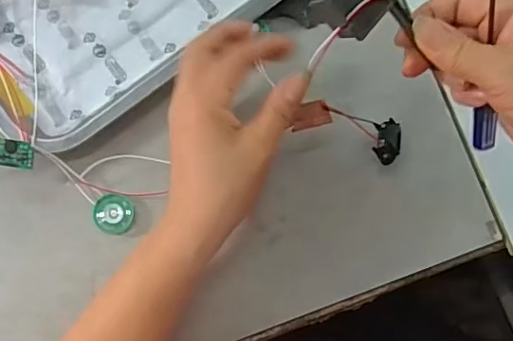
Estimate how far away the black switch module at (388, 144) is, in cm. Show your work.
Edge pixels: (390, 118), (384, 166)
Actual span ≈ 3.4 cm
Apparent span = √((390 − 384)² + (166 − 118)²) = 48 px
Focal length ≈ 550 px
Distance from the camera = focal length × actual span / apparent span = 550 × 3.4 / 48 = 39.0 cm
